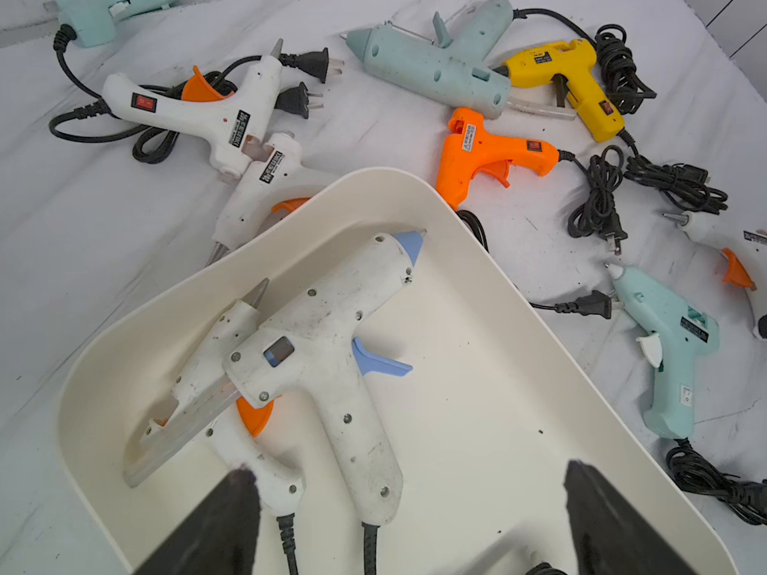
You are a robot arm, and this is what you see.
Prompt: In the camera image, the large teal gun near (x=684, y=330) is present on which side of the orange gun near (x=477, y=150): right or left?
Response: right

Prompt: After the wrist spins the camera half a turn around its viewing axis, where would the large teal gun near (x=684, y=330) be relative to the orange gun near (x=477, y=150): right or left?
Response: left

